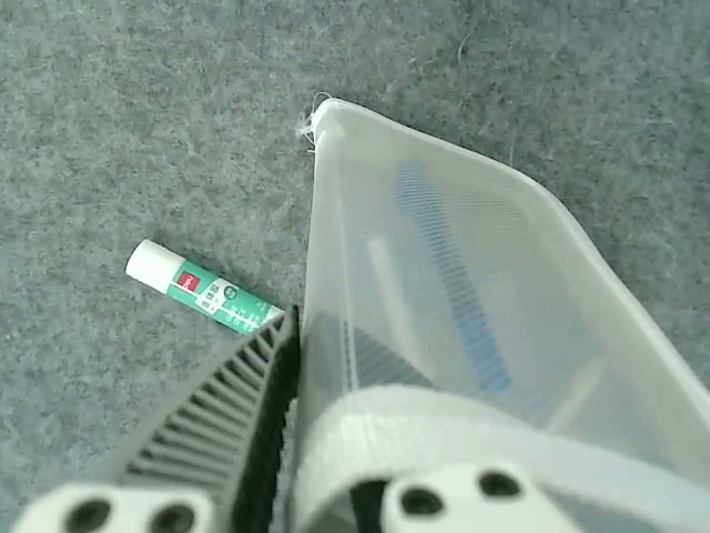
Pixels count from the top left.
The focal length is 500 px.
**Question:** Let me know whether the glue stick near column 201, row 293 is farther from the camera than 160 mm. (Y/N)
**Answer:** Y.

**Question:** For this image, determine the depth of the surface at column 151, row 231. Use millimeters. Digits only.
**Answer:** 250

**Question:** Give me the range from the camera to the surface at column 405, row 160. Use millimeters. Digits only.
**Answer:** 250

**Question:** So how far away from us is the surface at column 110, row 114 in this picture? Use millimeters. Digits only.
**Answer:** 245

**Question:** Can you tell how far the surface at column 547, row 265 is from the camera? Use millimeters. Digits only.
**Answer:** 262

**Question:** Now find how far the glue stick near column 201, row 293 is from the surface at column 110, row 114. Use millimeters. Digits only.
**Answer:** 98

